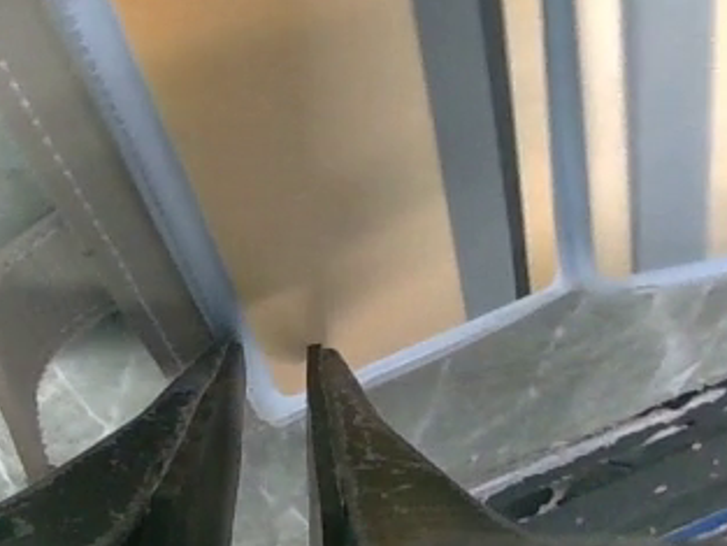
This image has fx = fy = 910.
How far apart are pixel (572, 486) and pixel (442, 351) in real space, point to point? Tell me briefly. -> Roughly 72 millimetres.
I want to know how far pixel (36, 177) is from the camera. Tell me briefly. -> About 123 millimetres from the camera.
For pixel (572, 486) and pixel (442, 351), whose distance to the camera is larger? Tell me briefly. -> That would be pixel (572, 486).
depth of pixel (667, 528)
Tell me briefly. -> Estimated at 261 millimetres.
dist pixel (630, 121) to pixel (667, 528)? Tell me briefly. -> Somewhere around 159 millimetres.
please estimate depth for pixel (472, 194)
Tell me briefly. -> Its depth is about 142 millimetres.
